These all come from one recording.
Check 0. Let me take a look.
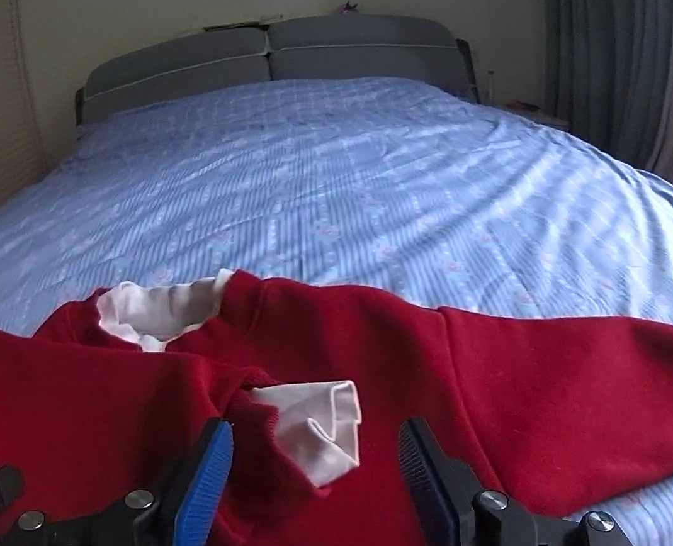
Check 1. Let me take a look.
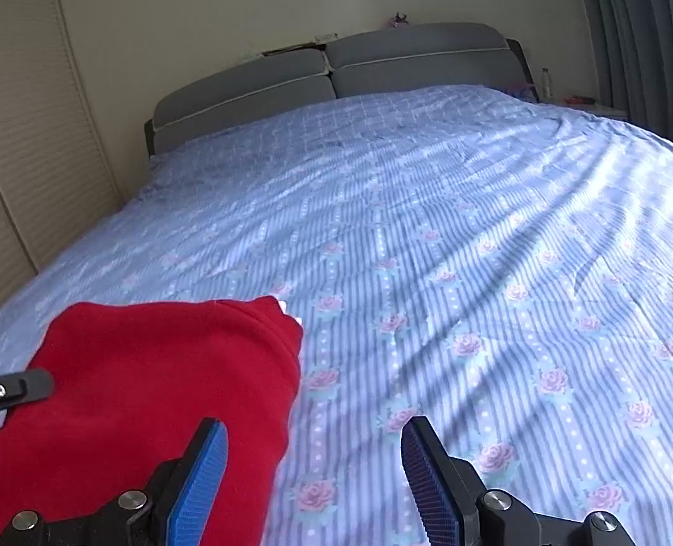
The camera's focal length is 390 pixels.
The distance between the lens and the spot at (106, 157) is 2.0m.
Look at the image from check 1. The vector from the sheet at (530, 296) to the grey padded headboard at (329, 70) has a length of 1.7m.
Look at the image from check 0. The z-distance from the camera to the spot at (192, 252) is 0.4m.
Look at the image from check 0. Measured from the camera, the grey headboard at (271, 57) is 1.5m away.
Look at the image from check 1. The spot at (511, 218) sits 0.4m from the camera.
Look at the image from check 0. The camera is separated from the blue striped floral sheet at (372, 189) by 0.5m.
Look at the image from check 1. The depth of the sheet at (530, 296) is 0.3m.
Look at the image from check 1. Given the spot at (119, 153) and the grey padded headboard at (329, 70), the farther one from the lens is the spot at (119, 153).
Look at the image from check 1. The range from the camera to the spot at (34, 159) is 1.4m.
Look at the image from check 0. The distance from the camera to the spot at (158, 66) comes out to 1.5m.
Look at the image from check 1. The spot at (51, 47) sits 1.5m from the camera.
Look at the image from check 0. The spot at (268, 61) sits 1.5m from the camera.
